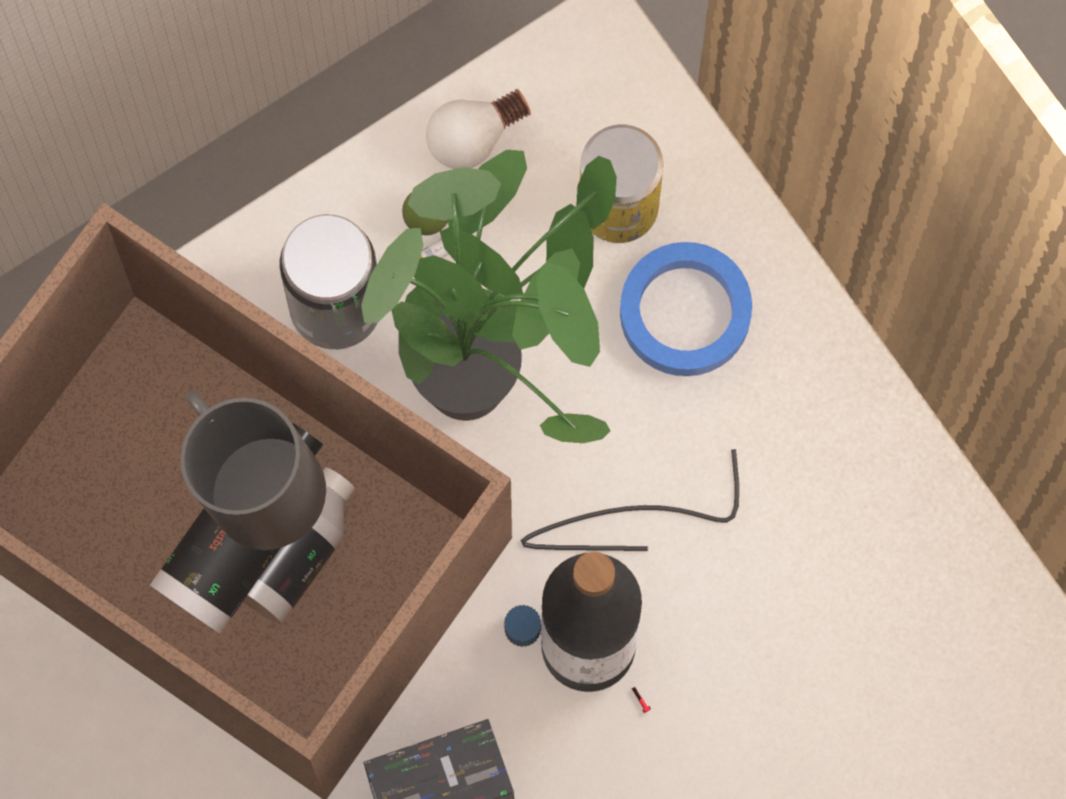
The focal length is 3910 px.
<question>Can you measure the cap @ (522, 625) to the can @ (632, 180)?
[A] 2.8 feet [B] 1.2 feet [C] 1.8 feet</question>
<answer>[B] 1.2 feet</answer>
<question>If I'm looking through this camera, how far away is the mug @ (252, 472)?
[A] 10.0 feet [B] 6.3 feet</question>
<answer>[A] 10.0 feet</answer>
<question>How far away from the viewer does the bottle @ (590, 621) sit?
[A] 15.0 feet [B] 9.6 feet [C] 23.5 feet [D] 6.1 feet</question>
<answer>[B] 9.6 feet</answer>
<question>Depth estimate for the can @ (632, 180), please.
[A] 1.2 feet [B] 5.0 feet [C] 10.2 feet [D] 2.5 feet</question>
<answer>[C] 10.2 feet</answer>
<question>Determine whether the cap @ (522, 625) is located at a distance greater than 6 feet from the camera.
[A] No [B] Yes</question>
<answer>[B] Yes</answer>
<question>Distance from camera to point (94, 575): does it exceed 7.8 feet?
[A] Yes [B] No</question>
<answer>[A] Yes</answer>
